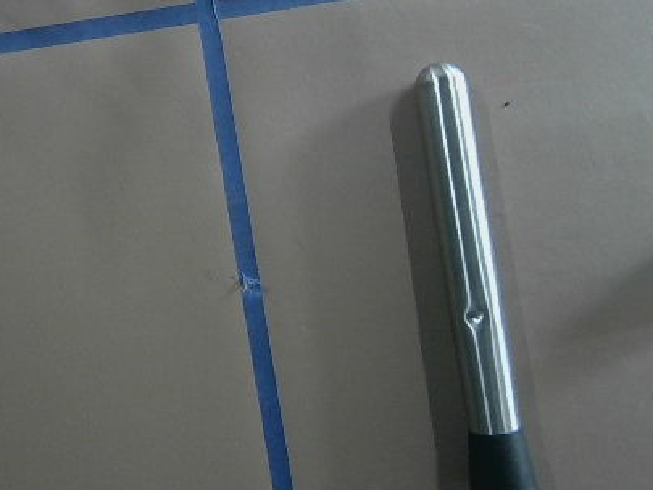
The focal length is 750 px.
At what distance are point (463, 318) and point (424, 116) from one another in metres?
0.096

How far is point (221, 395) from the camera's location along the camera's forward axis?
1.198ft

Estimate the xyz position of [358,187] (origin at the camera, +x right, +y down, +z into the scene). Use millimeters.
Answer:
(15, -28, 364)

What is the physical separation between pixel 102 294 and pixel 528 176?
8.40 inches

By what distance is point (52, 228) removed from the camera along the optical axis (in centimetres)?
35.1

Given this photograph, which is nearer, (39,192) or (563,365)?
(39,192)

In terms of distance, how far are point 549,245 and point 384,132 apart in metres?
0.097

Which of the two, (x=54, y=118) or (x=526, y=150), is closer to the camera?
(x=54, y=118)

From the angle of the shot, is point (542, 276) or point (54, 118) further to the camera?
point (542, 276)

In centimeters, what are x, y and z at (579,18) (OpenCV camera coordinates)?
(12.2, -11.0, 36.8)

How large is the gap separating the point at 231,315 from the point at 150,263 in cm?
4.6

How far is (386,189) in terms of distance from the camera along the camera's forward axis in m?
0.366

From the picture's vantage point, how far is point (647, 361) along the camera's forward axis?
385 millimetres

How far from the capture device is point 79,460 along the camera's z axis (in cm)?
36.1

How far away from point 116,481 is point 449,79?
0.248 meters

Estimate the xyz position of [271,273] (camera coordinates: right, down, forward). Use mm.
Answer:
(-27, 14, 363)

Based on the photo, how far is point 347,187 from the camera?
14.32 inches

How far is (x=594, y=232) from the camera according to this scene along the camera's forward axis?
37.7 cm

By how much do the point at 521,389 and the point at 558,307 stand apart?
0.044 m

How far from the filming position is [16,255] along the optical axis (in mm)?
350

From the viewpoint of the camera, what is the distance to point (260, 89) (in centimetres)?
35.6
